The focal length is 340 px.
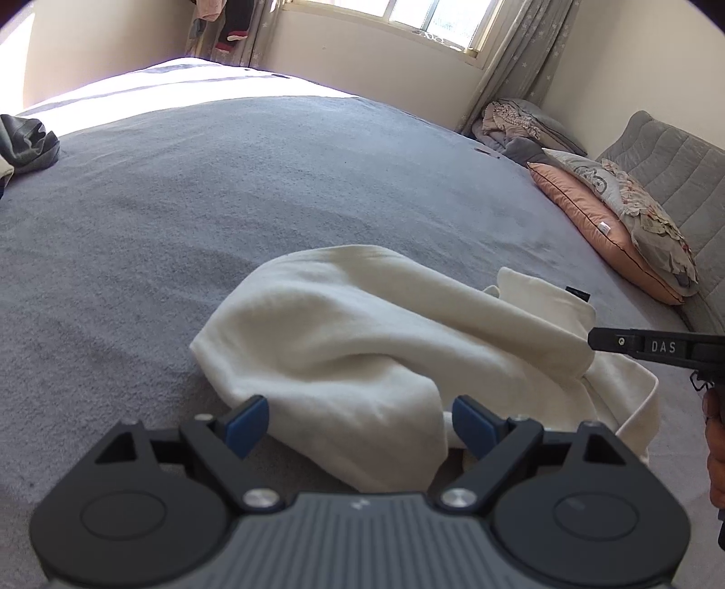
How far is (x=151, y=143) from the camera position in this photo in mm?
393

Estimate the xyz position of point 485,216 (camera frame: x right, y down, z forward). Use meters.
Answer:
(0.226, -0.187, 0.564)

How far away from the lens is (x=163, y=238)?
262 mm

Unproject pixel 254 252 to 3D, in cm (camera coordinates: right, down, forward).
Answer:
(-9.4, -6.0, 28.6)

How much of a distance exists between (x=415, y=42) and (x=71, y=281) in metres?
2.47

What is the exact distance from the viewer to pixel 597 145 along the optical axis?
140.5 centimetres

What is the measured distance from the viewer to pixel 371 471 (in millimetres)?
151

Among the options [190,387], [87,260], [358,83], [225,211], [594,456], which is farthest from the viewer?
[358,83]

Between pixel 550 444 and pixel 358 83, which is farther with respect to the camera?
pixel 358 83

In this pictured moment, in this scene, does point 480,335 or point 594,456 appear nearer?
point 594,456

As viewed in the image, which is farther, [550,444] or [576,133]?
[576,133]

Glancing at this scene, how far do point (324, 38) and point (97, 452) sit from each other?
8.409 feet

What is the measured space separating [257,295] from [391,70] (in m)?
2.39

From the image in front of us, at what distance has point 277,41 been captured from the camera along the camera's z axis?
171.1cm

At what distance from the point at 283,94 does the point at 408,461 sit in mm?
1062

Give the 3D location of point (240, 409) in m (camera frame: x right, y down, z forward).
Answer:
(-0.045, 0.034, 0.118)

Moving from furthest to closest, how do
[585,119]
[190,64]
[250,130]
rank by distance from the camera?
[585,119]
[190,64]
[250,130]

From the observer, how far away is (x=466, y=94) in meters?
1.90

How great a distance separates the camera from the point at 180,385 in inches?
7.13

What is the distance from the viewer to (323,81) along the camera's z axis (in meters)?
1.93

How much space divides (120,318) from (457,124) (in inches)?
95.67

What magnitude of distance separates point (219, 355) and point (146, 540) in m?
0.13

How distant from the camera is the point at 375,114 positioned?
0.99 meters
